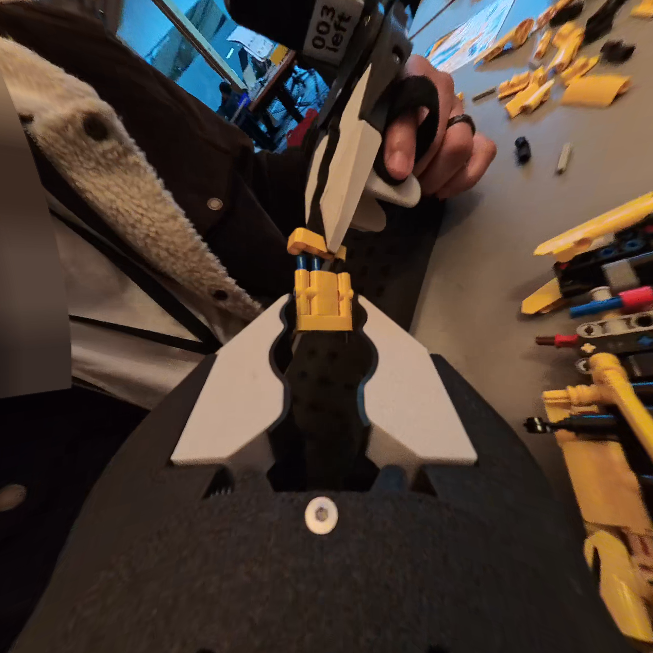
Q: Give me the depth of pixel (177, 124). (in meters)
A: ~0.274 meters.
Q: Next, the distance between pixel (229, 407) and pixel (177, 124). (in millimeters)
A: ~324 millimeters.
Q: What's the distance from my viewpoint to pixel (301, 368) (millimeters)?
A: ~239 millimeters.
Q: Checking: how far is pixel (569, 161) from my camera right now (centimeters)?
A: ~18.8 centimeters.
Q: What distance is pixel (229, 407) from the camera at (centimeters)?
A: ~7.5 centimeters.
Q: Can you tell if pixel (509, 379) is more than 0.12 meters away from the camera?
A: Yes.
